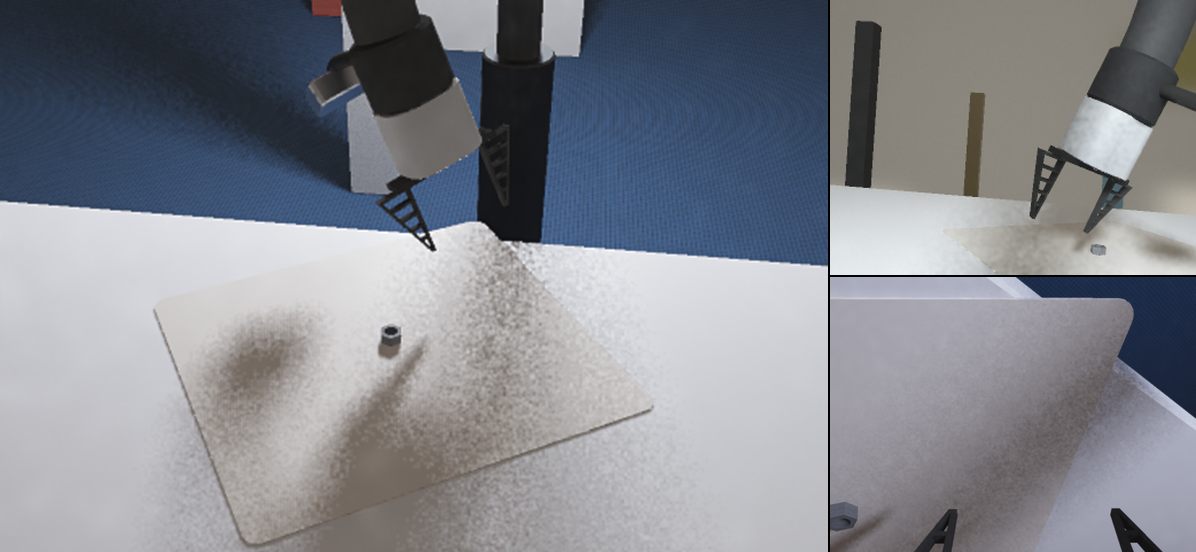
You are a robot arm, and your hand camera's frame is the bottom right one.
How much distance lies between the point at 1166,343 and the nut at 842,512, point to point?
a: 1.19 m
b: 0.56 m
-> a
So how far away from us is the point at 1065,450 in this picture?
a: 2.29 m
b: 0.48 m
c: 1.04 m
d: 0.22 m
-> d
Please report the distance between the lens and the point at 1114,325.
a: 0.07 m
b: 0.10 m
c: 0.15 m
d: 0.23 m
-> c
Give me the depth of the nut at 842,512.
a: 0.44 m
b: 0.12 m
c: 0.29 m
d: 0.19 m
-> d
